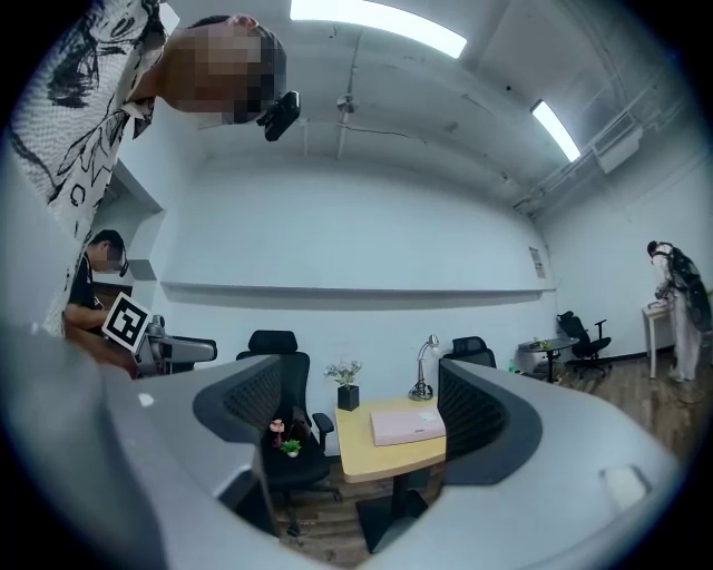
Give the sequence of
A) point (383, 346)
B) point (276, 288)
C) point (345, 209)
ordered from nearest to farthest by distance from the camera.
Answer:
point (276, 288), point (383, 346), point (345, 209)

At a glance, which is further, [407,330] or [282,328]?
[407,330]

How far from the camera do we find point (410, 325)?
1444 millimetres

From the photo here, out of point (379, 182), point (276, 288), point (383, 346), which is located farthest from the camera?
point (379, 182)

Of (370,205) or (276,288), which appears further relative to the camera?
(370,205)

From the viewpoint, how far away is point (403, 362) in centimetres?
133.6

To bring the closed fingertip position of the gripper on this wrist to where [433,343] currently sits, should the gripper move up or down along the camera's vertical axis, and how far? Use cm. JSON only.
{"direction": "down", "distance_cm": 29.5}

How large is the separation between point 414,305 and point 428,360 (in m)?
0.518

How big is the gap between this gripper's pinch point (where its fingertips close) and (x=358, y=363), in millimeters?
992

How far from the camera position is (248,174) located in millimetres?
1443

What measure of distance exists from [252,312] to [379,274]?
108.4 cm

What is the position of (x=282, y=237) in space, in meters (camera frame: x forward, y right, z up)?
(1.312, -0.623, 0.342)

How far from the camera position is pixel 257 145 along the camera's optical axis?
143.7cm

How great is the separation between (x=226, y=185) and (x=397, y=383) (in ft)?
8.257

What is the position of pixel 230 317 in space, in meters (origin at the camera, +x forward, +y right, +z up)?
(1.168, -1.040, -0.319)

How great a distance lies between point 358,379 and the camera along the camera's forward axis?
1.232 meters

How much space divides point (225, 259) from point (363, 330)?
1279 mm

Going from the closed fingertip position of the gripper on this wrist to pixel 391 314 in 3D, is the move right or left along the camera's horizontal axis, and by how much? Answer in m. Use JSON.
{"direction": "right", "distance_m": 0.306}

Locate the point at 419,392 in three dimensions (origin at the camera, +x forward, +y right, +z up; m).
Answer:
(0.871, 0.373, -0.686)

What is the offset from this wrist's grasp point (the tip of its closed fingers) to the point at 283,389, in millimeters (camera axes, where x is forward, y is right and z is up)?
(859, -491, -692)

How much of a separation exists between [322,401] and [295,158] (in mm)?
2408

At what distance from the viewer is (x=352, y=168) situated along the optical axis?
1709 mm

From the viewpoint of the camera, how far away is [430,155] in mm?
1693

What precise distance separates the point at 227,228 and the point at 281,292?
75.8 cm

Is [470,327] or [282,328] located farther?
[470,327]

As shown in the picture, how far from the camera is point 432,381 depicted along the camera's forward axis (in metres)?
1.324

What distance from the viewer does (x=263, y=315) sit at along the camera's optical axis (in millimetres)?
1234
